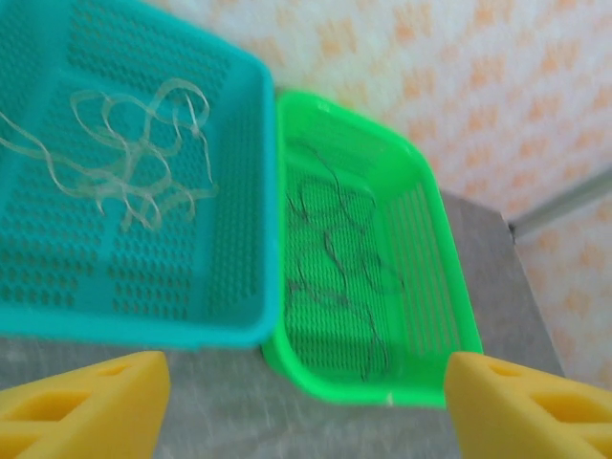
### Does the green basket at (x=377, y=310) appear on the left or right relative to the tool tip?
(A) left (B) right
B

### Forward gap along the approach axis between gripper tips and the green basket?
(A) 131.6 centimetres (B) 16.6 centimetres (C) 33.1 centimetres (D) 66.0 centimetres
C

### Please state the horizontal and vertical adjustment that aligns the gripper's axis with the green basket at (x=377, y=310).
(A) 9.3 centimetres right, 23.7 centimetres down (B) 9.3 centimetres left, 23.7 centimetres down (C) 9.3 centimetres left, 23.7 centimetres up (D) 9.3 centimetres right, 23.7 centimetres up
A

